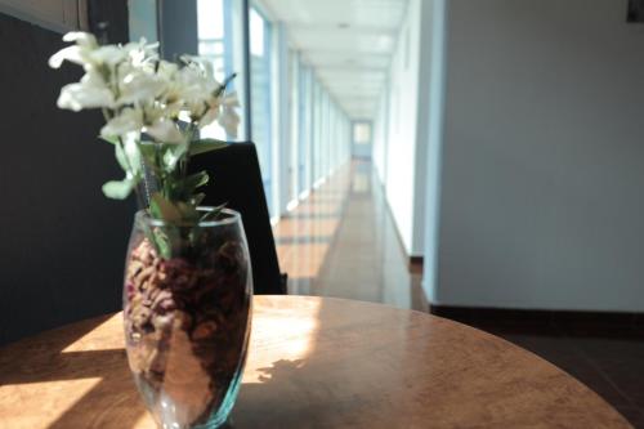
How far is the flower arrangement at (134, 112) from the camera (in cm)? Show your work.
Edges: (57, 103), (238, 103)
True span ≈ 22.6 cm
Apparent span = 238 − 57 = 181 px
Focal length ≈ 520 px
Distance = focal length × true span ÷ apparent span = 520 × 22.6 ÷ 181 = 64.9 cm
